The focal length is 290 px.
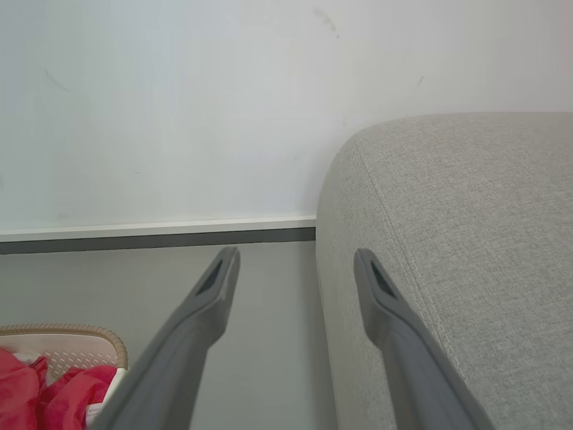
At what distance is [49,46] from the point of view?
443 mm

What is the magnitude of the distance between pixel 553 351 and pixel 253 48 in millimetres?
487

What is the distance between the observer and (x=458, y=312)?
16.6cm

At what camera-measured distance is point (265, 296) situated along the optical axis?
57.3 centimetres

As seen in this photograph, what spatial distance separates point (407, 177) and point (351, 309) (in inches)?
5.13

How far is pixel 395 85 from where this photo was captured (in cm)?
48.6

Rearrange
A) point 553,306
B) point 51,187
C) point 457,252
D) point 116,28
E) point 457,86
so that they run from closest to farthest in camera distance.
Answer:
point 553,306, point 457,252, point 116,28, point 457,86, point 51,187

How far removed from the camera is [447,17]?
428mm

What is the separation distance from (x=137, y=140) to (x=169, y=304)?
30.8 centimetres

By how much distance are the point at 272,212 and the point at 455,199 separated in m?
0.448

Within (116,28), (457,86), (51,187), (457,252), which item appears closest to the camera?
(457,252)

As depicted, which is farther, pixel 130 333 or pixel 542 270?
pixel 130 333

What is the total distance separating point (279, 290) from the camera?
58.5 centimetres

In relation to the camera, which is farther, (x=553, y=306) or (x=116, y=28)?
(x=116, y=28)

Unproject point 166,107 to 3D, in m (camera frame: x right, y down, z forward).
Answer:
(-0.197, -0.177, 0.503)

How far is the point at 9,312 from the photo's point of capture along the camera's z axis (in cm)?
55.4

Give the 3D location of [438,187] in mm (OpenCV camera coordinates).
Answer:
(128, -23, 244)

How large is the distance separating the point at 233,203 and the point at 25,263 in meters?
0.493

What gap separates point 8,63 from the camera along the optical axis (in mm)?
454

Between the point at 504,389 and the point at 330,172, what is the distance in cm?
30.0

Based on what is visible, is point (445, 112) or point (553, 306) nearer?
point (553, 306)

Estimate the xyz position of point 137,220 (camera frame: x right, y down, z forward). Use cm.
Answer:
(-32.3, 1.2, 64.6)

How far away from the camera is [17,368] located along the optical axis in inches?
13.60
